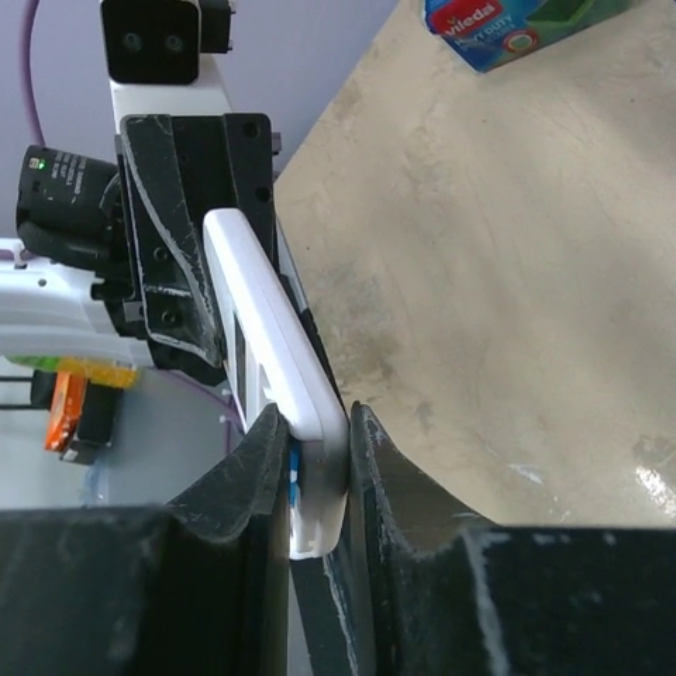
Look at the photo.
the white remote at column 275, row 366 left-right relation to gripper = Left
